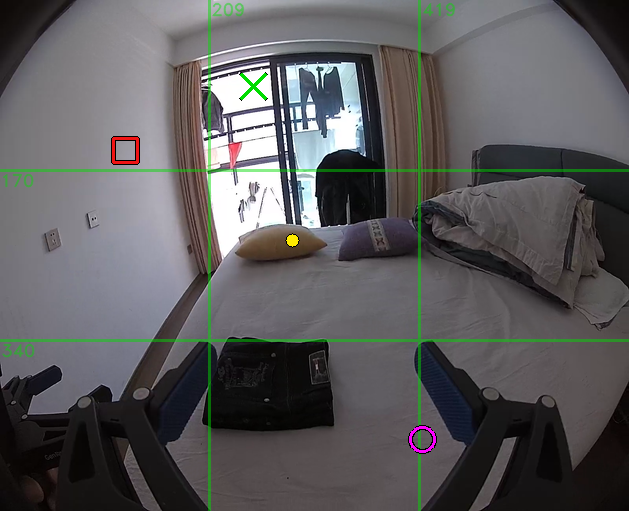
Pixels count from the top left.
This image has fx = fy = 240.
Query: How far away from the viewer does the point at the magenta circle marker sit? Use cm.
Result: Close to 31.9 cm.
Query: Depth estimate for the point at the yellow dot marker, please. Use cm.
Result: 113.0 cm, roughly.
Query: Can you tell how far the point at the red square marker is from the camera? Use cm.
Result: 132.5 cm or so.
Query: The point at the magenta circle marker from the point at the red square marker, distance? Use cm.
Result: Around 235.6 cm.
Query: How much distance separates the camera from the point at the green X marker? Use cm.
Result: Roughly 261.3 cm.
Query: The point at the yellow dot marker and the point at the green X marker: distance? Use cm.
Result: Looks like 298.6 cm.
